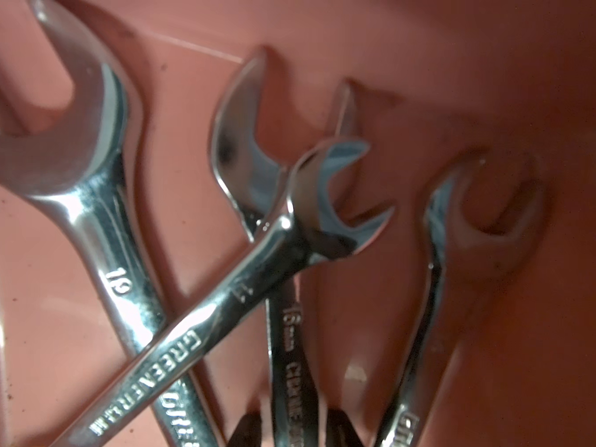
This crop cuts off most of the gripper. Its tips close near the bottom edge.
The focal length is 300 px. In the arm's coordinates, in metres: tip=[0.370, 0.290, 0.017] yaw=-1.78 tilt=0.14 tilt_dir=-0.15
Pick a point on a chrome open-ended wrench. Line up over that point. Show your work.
Chrome open-ended wrench: pixel (305, 236)
Spot straight below the gripper: (291, 431)
Gap right in the image ≈ 0.003 m
Gap up in the image ≈ 0.061 m
Image right, in the arm's axes = (cos(yaw), sin(yaw)) = (cos(-1.78), sin(-1.78)) = (-0.208, -0.978)
Image up, in the arm's axes = (-sin(yaw), cos(yaw)) = (0.978, -0.208)
Move = gap right × image right + gap up × image up = 0.003 × (-0.208, -0.978) + 0.061 × (0.978, -0.208) = (0.059, -0.016) m
New position = tip + move = (0.370, 0.290) + (0.059, -0.016) = (0.429, 0.274) m
Distance to move = √(0.059² + (-0.016)²) = 0.061 m
Already lined up (within 0.02 m)? 0.061 ≥ 0.02, so no
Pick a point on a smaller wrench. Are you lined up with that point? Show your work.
Smaller wrench: pixel (473, 257)
Spot straight below the gripper: (291, 431)
Gap right in the image ≈ 0.049 m
Gap up in the image ≈ 0.054 m
Image right, in the arm's axes = (cos(yaw), sin(yaw)) = (cos(-1.78), sin(-1.78)) = (-0.208, -0.978)
Image up, in the arm's axes = (-sin(yaw), cos(yaw)) = (0.978, -0.208)
Move = gap right × image right + gap up × image up = 0.049 × (-0.208, -0.978) + 0.054 × (0.978, -0.208) = (0.043, -0.059) m
New position = tip + move = (0.370, 0.290) + (0.043, -0.059) = (0.413, 0.231) m
Distance to move = √(0.043² + (-0.059)²) = 0.073 m
Lined up (within 0.02 m)? 0.073 ≥ 0.02, so no
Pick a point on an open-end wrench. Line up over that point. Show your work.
Open-end wrench: pixel (60, 168)
Spot straight below the gripper: (291, 431)
Gap right in the image ≈ -0.050 m
Gap up in the image ≈ 0.075 m
Image right, in the arm's axes = (cos(yaw), sin(yaw)) = (cos(-1.78), sin(-1.78)) = (-0.208, -0.978)
Image up, in the arm's axes = (-sin(yaw), cos(yaw)) = (0.978, -0.208)
Move = gap right × image right + gap up × image up = -0.050 × (-0.208, -0.978) + 0.075 × (0.978, -0.208) = (0.084, 0.033) m
New position = tip + move = (0.370, 0.290) + (0.084, 0.033) = (0.454, 0.323) m
Distance to move = √(0.084² + 0.033²) = 0.090 m
Already lined up (within 0.02 m)? 0.090 ≥ 0.02, so no
